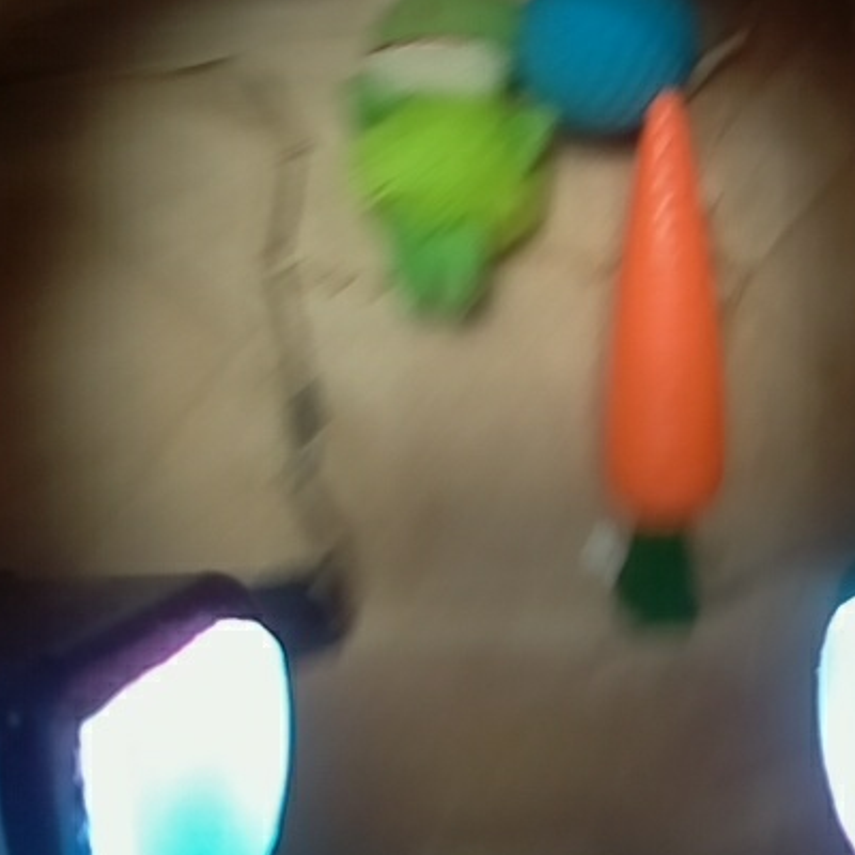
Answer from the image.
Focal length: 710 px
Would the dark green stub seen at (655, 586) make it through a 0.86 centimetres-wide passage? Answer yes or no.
no
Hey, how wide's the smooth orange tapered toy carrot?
About 2.6 centimetres.
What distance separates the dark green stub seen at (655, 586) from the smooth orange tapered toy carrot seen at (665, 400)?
About 5.3 centimetres, straight-line.
